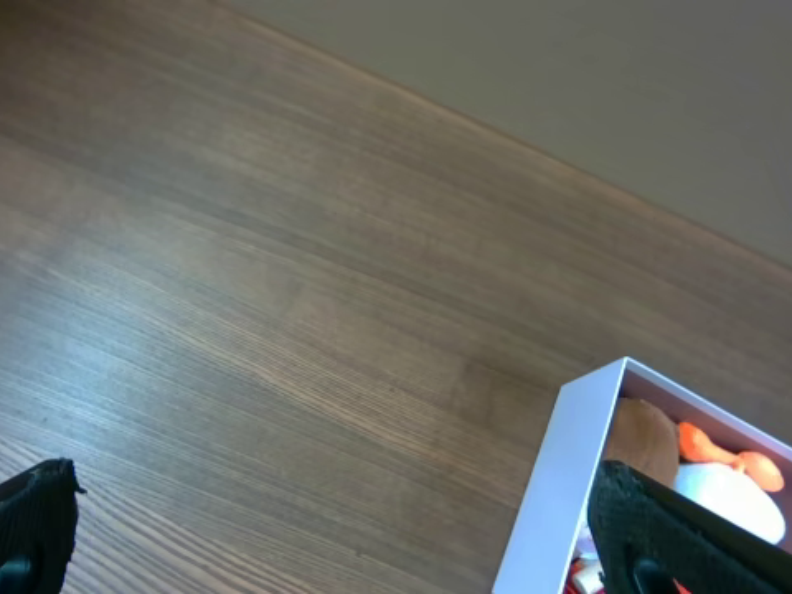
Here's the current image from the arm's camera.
How far do the fingertips need to slide left or right to match up with the brown plush at [642, 434]? I need it in cm. Right by 22.5 cm.
fingertips to the brown plush at [642, 434], forward component along the tool axis only? I need it in cm. 23.8 cm.
